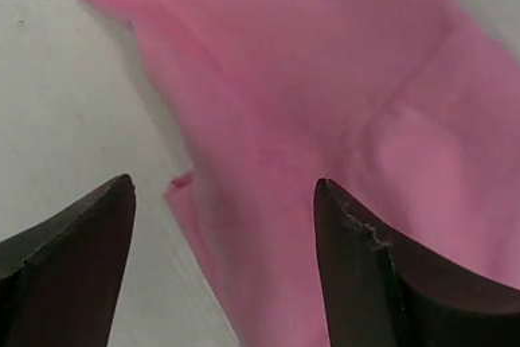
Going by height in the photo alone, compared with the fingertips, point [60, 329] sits lower.
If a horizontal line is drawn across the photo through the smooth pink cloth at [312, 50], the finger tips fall below it.
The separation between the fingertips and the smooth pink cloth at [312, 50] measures 11.1 cm.
